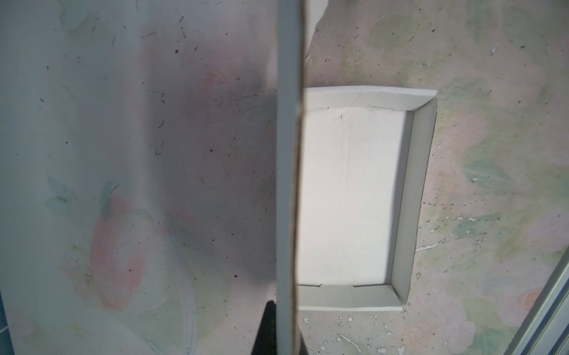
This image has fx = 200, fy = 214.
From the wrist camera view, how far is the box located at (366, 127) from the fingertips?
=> 18.3 centimeters.
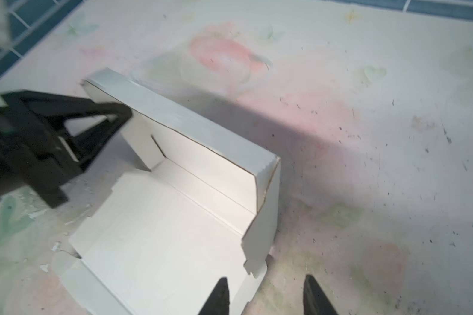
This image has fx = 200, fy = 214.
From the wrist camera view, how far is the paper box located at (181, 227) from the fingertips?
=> 19.5 centimeters.
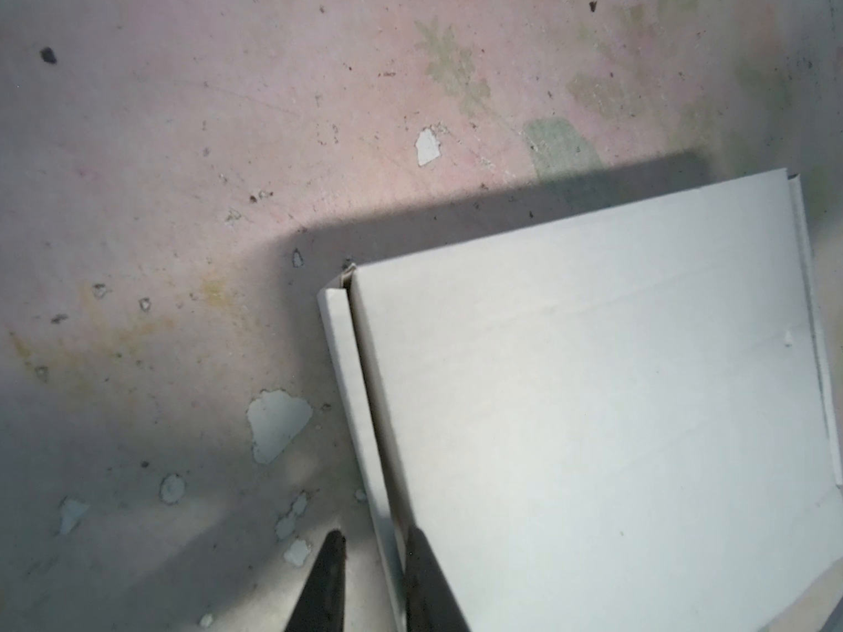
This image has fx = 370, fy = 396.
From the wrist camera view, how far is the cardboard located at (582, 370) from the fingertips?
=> 8.0 centimeters.
